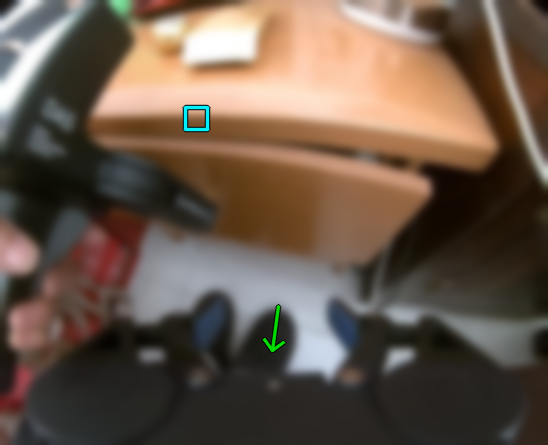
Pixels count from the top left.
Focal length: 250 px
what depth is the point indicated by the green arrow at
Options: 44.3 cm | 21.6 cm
44.3 cm
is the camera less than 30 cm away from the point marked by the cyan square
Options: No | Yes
Yes
